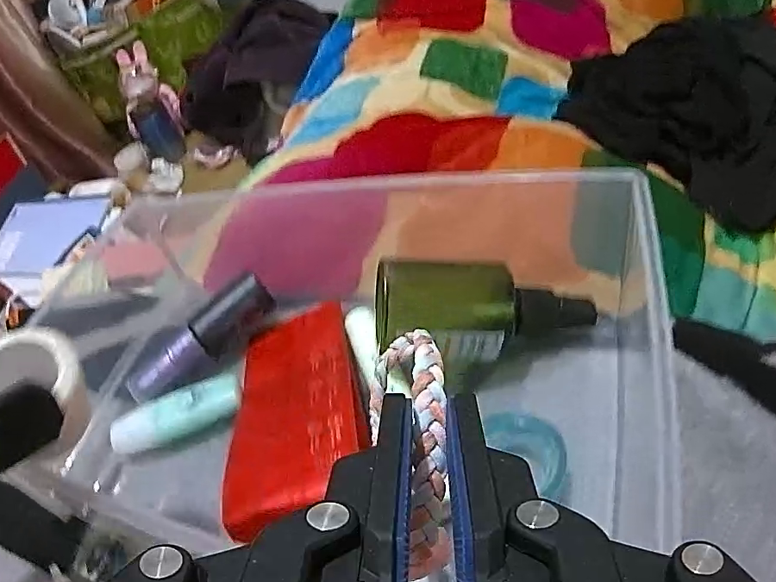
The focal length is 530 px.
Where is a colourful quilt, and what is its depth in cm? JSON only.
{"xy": [441, 68], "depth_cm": 60.6}
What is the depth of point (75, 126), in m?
1.552
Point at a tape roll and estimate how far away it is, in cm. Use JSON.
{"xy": [40, 356], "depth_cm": 14.2}
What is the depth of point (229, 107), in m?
0.916
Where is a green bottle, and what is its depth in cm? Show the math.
Location: (471, 305)
Edges: (483, 363), (488, 263)
Apparent size = sqrt((488 - 483)**2 + (363 - 263)**2) = 100 px
True size ~ 3.9 cm
Distance = focal length * true size / apparent size = 530 * 3.9 / 100 = 20.7 cm
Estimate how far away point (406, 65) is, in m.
0.619
